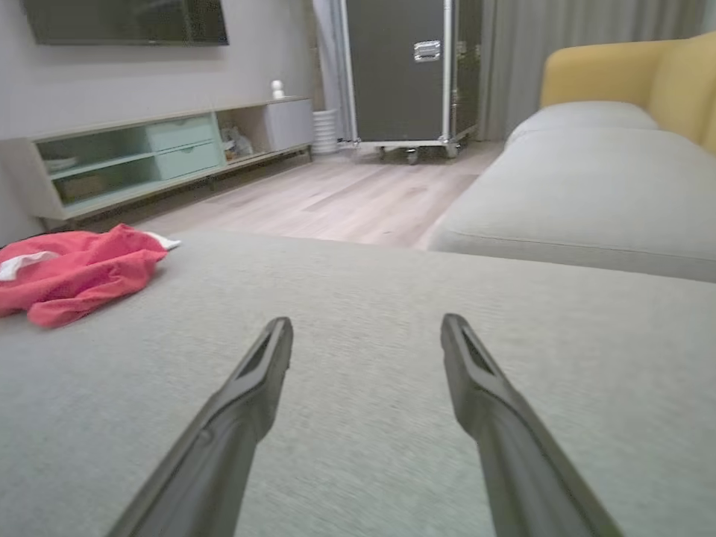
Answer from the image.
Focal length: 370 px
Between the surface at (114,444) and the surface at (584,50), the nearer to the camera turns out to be the surface at (114,444).
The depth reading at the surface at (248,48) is 2.9 meters.
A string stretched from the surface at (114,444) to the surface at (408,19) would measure 2.7 meters.
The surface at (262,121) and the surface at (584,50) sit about 2.1 meters from each other.
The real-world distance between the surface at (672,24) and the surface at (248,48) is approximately 3.1 meters.
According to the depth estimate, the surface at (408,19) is 2.4 meters from the camera.
